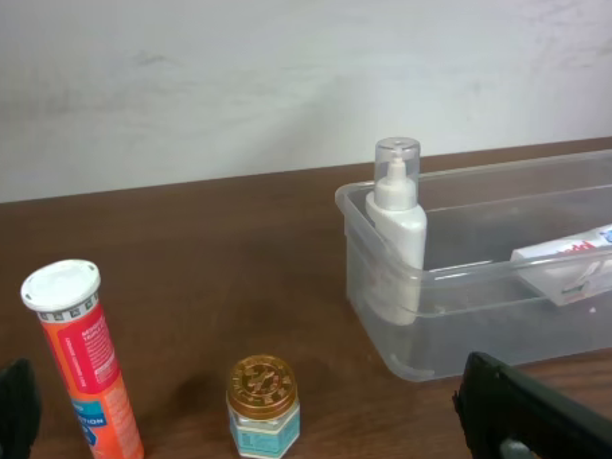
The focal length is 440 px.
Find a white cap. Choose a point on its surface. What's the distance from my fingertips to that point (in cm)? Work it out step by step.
Where the fingertips would meet: at (248, 379), depth ≈ 9.5 cm
White cap: at (61, 284), depth ≈ 19.7 cm
Forward = object depth - fingertip depth = 19.7 - 9.5 = 10.2 cm
Right of the fingertips ≈ -8.6 cm
Down from the fingertips ≈ -0.7 cm
Straight-line distance = √(forward² + right² + down²) = √(10.2² + (-8.6)² + (-0.7)²) = 13.4 cm
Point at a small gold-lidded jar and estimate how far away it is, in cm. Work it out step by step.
Pixel: (261, 380)
Opposite edges: (229, 407), (297, 407)
Span in the image = 297 - 229 = 68 px
Real span ≈ 3.8 cm
Distance = focal length × real span / span in the image = 440 × 3.8 / 68 = 24.6 cm
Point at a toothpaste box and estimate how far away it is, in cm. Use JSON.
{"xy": [572, 281], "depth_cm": 25.7}
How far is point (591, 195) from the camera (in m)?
0.391
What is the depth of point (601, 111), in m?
0.660
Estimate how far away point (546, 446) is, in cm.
6.8
